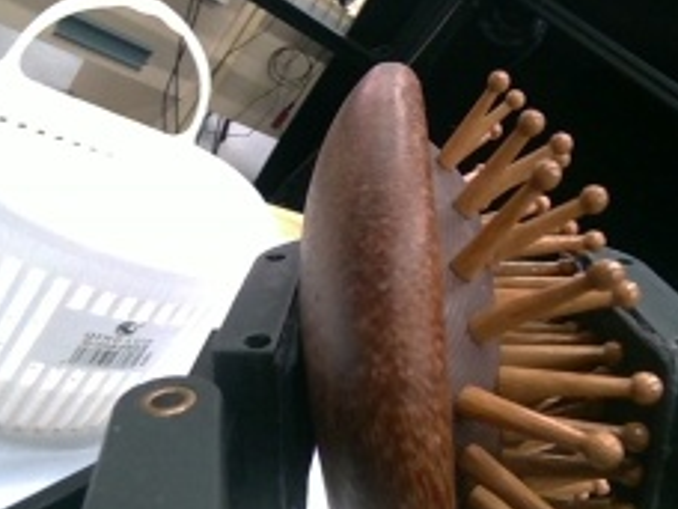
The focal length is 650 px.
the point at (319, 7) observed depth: 62.6 in
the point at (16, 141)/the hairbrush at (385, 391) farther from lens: the point at (16, 141)
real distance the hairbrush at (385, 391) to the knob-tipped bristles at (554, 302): 1.3 in
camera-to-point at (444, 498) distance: 2.7 in
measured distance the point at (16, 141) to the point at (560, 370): 10.8 in
